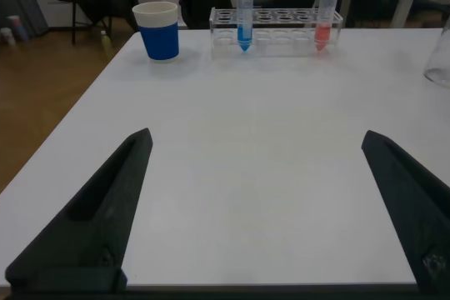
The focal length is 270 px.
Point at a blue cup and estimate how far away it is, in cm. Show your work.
Position in the image: (156, 32)
Opposite edges: (140, 31), (177, 30)
Apparent span = √((177 − 140)² + (31 − 30)²) = 37 px
Actual span ≈ 6.4 cm
Distance from the camera = focal length × actual span ÷ apparent span = 270 × 6.4 ÷ 37 = 46.7 cm
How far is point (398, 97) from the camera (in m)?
0.41
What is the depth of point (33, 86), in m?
1.91
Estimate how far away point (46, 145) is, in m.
0.33
